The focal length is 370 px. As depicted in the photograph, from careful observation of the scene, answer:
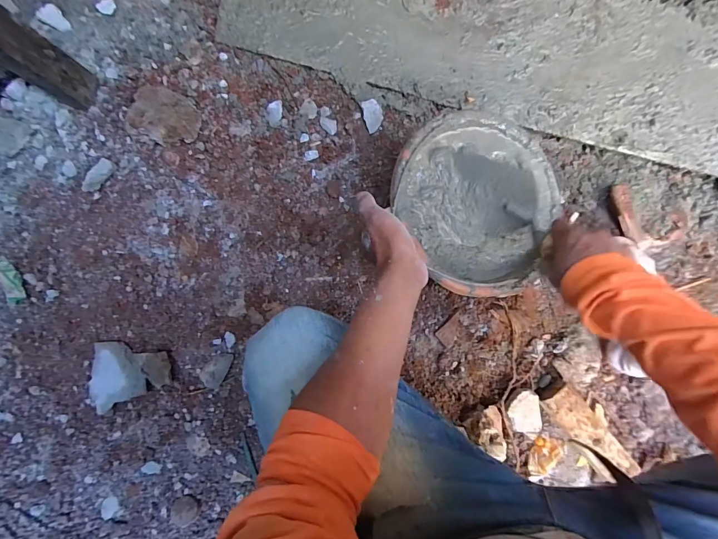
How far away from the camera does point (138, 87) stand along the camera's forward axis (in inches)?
24.05

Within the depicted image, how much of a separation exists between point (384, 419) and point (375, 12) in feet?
2.11

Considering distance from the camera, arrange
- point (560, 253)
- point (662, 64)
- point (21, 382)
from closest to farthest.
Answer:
point (560, 253) < point (21, 382) < point (662, 64)

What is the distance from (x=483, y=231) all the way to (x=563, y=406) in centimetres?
37.3

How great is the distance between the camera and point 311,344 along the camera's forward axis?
0.37m

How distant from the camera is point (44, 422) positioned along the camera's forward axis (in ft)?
2.01

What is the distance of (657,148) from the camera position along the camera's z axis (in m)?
0.68

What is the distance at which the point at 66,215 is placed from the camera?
0.63 meters

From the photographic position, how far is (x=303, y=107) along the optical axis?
0.64 meters

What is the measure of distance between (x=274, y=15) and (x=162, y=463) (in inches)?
30.49

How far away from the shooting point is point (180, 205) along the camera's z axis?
621 mm

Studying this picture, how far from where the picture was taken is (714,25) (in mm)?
651

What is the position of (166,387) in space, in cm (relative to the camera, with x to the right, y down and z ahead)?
(-32.3, 19.9, 61.9)

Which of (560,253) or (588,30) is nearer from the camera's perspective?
(560,253)

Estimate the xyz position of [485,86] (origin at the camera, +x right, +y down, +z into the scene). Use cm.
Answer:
(22.5, -32.4, 65.2)

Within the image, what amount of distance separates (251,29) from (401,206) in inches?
16.86

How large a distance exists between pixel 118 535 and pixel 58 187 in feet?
1.90

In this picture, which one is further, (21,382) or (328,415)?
(21,382)

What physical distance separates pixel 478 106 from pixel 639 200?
0.35m

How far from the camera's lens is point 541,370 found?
683mm

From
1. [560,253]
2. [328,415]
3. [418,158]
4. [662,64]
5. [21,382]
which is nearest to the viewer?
[328,415]

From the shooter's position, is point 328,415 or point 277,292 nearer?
point 328,415

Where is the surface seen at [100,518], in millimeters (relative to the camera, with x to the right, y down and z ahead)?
(-417, 402, 596)
